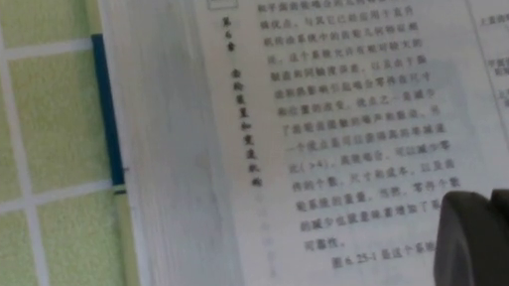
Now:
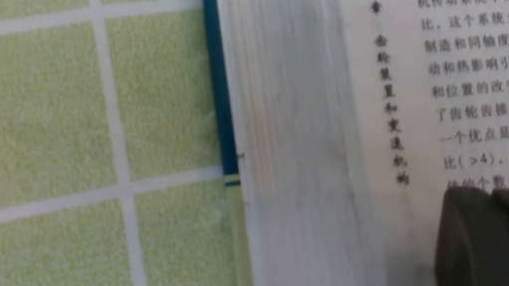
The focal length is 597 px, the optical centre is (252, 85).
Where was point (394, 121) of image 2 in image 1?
[248, 136]
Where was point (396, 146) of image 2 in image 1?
[250, 156]
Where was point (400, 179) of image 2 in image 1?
[254, 182]
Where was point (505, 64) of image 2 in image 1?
[333, 89]
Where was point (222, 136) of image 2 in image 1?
[111, 154]
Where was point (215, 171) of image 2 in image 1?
[106, 183]
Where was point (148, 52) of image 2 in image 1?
[46, 87]
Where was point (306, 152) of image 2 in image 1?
[179, 163]
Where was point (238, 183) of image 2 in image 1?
[125, 191]
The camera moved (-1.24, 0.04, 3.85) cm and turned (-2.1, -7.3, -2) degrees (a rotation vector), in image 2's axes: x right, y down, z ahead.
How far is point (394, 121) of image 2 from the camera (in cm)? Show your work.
In image 1: (248, 136)
Lens distortion: small
With the camera's turn undone = (248, 136) rotated by (2.1, 7.3, 2) degrees = (323, 115)
Shift in x = 323 − 394 = -71 px
Pixels from centre = 323 − 252 = 71 px
Depth = (focal length × move right − pixels from centre × move ahead) ÷ shift = (597 × (-1.24) − 71 × 3.85) ÷ (-71) = (-740.28 − 273.35) ÷ (-71) = -1013.63 ÷ (-71) = 14.3 cm
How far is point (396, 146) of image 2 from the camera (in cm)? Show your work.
In image 1: (250, 156)
Lens distortion: small
With the camera's turn undone = (250, 156) rotated by (2.1, 7.3, 2) degrees = (324, 136)
Shift in x = 324 − 396 = -72 px
Pixels from centre = 324 − 252 = 72 px
Depth = (focal length × move right − pixels from centre × move ahead) ÷ shift = (597 × (-1.24) − 72 × 3.85) ÷ (-72) = (-740.28 − 277.2) ÷ (-72) = -1017.48 ÷ (-72) = 14.1 cm
